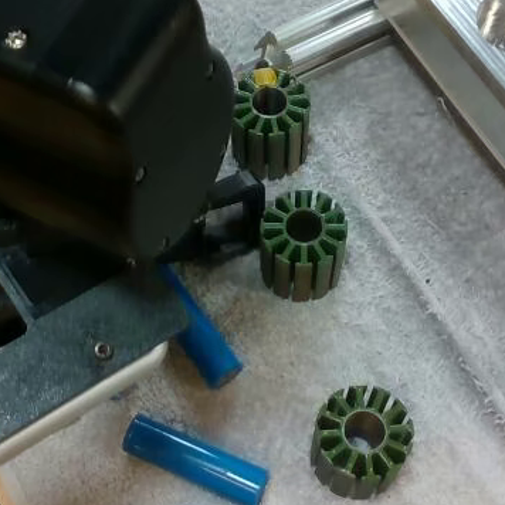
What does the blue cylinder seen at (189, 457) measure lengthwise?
64 millimeters.
